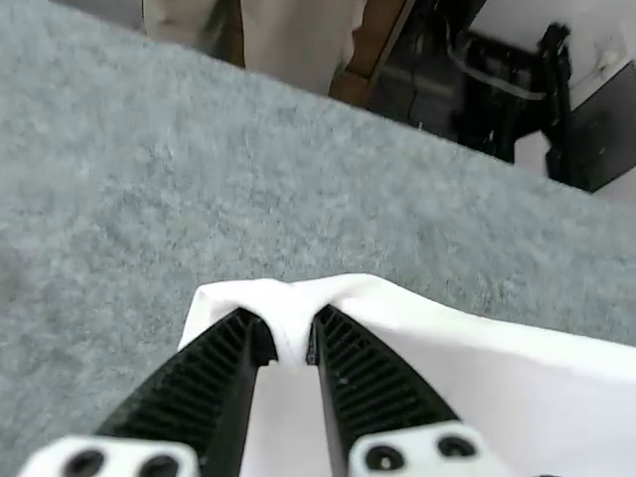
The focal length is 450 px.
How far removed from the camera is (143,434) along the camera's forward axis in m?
0.080

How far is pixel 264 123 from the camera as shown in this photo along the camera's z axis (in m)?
0.247

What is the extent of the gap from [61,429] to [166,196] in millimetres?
109

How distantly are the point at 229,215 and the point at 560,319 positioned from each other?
166 millimetres

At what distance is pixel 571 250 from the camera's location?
231mm

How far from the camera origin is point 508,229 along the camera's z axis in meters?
0.233

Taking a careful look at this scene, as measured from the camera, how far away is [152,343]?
194 mm

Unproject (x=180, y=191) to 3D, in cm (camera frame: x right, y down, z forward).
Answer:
(-6.1, -2.0, 22.4)

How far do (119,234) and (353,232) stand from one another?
0.111 meters

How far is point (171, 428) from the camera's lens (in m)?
0.082

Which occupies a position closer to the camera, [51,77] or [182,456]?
[182,456]

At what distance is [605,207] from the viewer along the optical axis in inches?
9.69

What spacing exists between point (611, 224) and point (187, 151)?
0.746ft

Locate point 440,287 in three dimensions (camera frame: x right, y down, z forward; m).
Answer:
(0.065, 0.026, 0.216)

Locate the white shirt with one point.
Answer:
[417, 359]

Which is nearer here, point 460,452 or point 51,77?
point 460,452

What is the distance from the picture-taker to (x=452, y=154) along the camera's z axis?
25.0 cm
